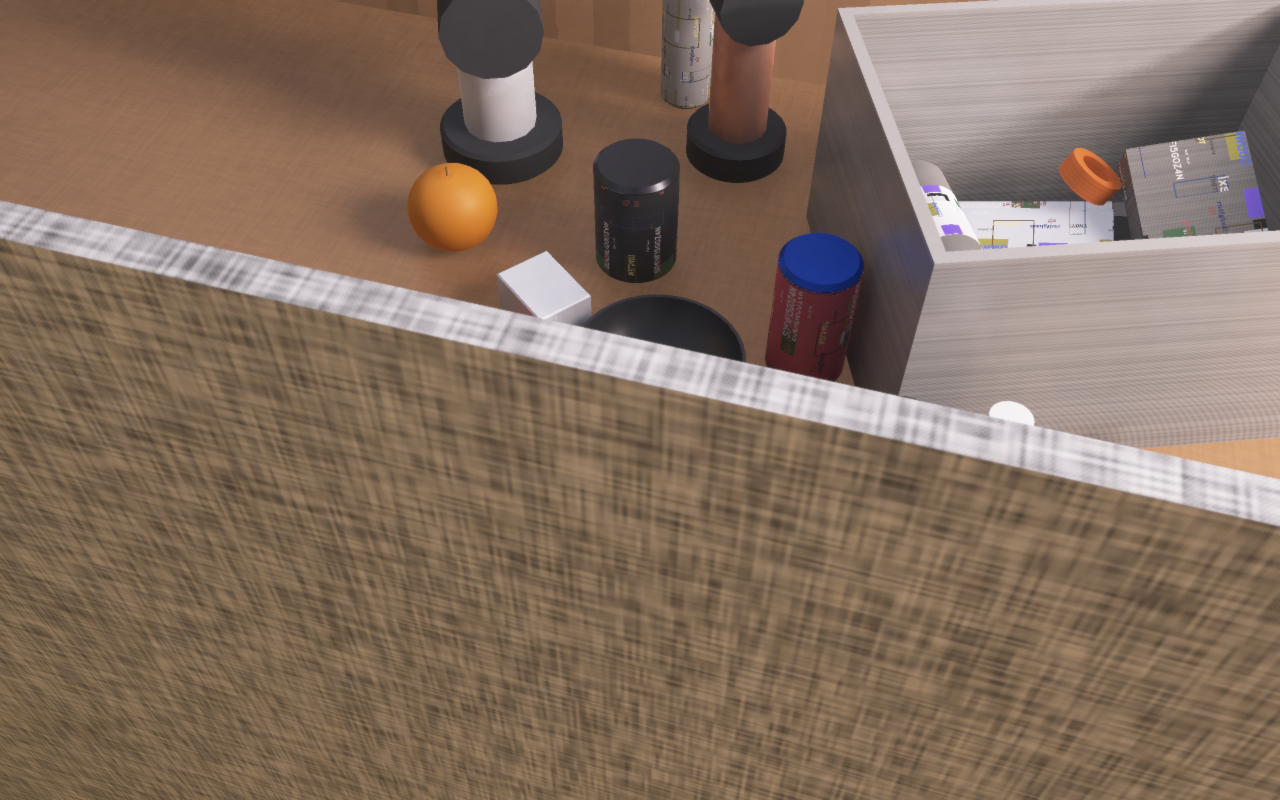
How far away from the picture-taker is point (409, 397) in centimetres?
46.5

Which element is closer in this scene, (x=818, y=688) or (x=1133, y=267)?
(x=818, y=688)

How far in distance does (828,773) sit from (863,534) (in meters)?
0.224

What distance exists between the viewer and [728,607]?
51.7 cm

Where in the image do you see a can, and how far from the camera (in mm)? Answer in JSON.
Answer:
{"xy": [813, 305], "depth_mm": 880}

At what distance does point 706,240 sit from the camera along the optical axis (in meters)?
1.078

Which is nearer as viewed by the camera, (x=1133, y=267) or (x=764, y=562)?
(x=764, y=562)

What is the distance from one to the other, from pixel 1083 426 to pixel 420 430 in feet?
1.965

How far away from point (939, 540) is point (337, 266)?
75.0cm

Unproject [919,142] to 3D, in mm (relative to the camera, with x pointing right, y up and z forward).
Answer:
(250, 230, 1033)

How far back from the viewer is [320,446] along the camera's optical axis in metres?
0.514

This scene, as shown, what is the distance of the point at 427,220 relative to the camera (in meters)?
1.017

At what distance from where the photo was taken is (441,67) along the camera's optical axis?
125.4 cm

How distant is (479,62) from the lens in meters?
1.028

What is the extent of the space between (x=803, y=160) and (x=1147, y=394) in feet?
1.410

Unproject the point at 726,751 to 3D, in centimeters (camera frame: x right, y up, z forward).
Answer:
(4.7, -19.2, 63.2)

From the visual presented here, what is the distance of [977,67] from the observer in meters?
0.977

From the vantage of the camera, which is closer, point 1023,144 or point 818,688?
point 818,688
